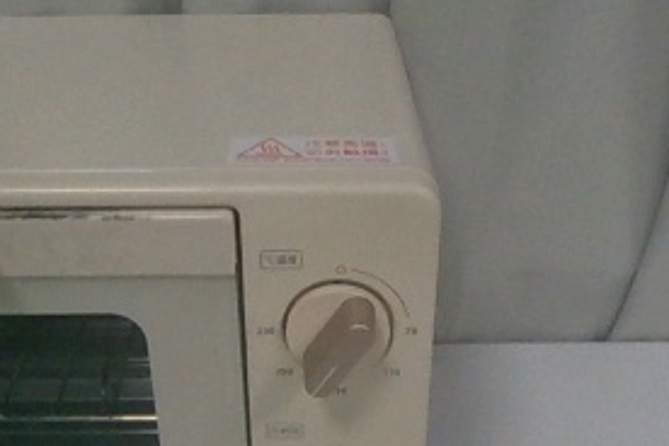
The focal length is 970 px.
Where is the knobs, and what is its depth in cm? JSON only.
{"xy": [340, 345], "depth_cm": 30.7}
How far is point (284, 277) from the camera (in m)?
0.310
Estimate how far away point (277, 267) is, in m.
0.308
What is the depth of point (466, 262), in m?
0.549
